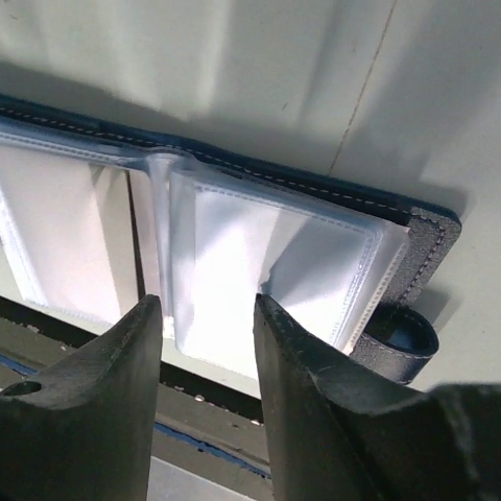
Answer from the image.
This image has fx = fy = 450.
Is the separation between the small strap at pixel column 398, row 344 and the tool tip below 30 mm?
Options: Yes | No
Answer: No
